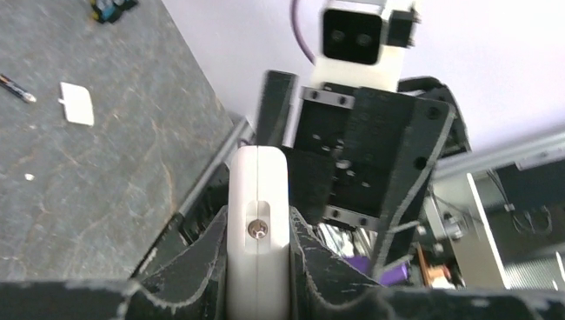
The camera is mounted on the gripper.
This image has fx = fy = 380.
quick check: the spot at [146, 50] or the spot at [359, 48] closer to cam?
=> The spot at [359, 48].
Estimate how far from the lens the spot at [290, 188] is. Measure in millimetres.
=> Around 267 mm.
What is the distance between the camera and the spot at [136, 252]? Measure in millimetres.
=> Around 434 mm.
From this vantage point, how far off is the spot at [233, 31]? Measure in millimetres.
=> Around 770 mm.
